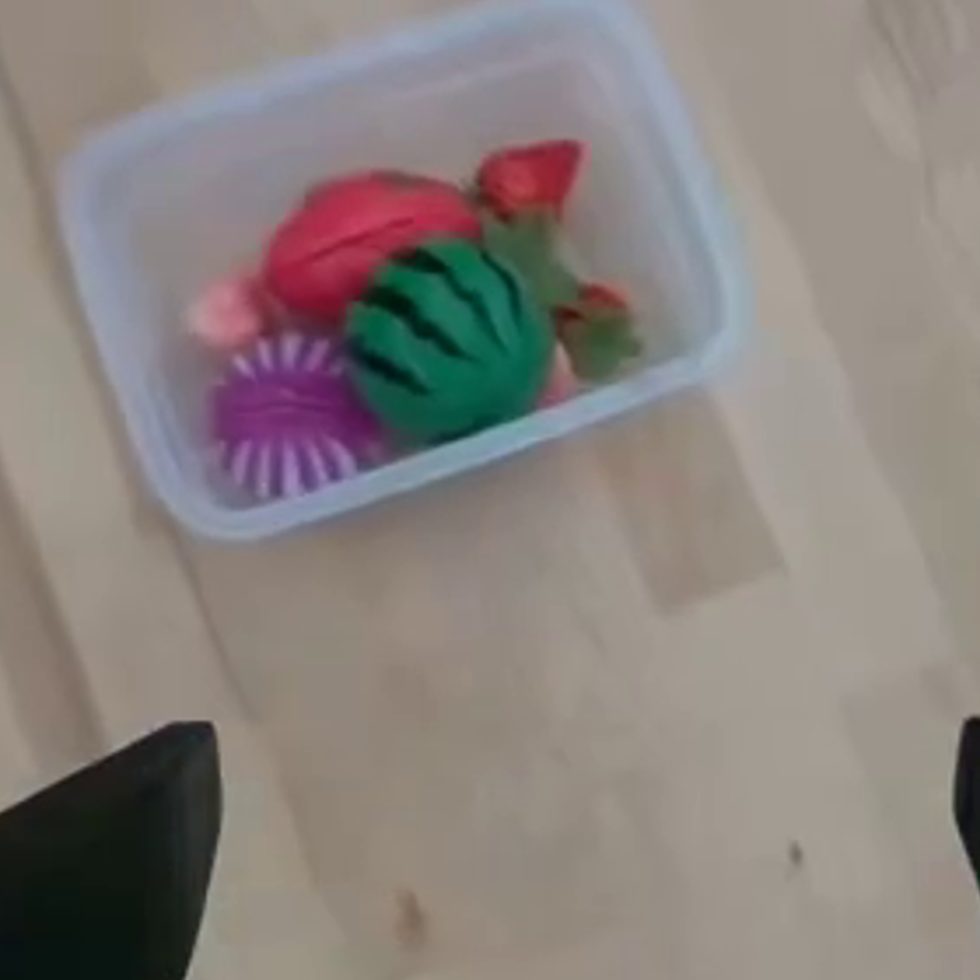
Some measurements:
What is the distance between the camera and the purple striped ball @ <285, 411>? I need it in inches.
about 13.6 inches
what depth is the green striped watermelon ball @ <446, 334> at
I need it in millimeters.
about 314 millimeters
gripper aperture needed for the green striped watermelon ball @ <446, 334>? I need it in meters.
about 0.058 meters
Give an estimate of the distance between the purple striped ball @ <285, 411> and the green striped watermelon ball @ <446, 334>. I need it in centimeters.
about 6.2 centimeters
